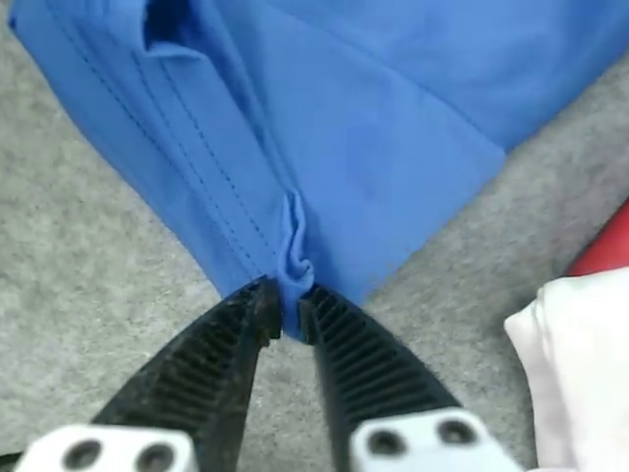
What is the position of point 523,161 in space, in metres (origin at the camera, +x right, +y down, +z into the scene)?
(0.071, -0.023, 0.148)

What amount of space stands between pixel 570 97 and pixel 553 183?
0.03 metres

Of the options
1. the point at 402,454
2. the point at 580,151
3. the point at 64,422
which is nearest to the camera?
the point at 402,454

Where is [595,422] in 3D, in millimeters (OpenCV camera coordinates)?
(92, 62, 144)

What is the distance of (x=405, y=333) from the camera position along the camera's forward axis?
0.550 ft

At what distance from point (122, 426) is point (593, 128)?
15.8cm

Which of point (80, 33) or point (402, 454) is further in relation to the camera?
point (80, 33)

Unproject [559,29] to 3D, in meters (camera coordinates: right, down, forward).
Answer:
(0.073, -0.059, 0.131)

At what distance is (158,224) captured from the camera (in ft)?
0.48

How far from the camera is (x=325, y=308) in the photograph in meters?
0.12

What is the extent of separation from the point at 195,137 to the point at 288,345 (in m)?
0.08

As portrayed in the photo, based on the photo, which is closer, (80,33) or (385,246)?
(80,33)

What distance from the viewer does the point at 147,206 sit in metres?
0.15

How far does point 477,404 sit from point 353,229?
0.09 meters

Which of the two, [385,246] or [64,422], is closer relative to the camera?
[385,246]

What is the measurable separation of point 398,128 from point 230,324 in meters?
0.08

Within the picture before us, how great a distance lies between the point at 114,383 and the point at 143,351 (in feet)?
0.06

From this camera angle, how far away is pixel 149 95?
128 mm

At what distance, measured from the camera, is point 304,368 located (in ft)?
0.56

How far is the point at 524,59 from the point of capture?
134 millimetres

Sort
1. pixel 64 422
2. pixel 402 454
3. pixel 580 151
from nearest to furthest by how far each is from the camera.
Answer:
pixel 402 454 → pixel 580 151 → pixel 64 422

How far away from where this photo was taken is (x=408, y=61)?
13.5cm

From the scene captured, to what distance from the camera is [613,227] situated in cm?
15.3
